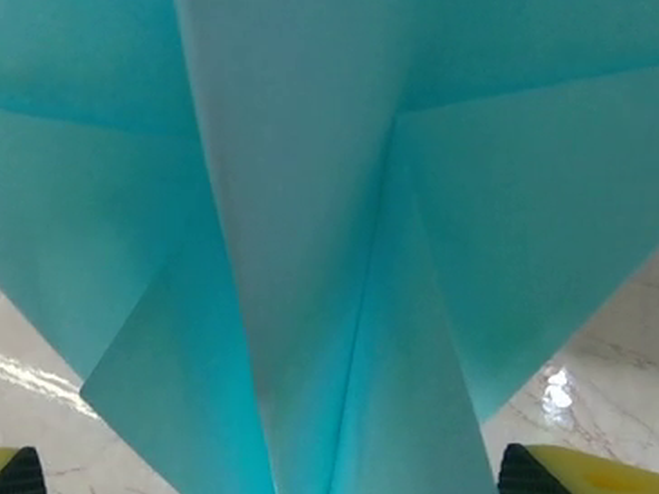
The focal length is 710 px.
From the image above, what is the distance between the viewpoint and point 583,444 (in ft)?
0.393

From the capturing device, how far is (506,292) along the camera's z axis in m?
0.102

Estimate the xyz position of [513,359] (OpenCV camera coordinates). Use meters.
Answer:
(0.027, 0.016, 0.108)

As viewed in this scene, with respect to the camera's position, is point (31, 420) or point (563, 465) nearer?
point (563, 465)

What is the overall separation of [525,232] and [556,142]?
0.041ft

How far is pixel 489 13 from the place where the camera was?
91 mm

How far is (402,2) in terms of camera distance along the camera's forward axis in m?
0.089

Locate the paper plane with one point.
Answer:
(305,140)

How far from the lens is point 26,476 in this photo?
85mm

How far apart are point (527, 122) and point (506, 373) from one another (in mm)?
39

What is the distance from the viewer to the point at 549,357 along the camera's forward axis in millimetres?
109

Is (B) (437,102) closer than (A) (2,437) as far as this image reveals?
Yes

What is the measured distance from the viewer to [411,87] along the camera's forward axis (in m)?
0.095

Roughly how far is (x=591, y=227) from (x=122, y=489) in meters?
0.103

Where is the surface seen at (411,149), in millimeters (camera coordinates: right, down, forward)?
(11, -13, 98)

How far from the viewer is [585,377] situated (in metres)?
0.114
